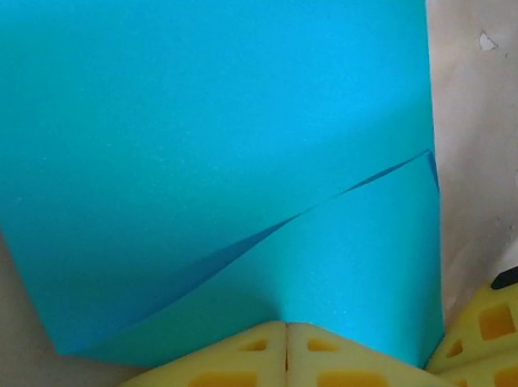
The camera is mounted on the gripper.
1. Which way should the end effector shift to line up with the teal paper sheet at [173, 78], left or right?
The teal paper sheet at [173, 78]? left.
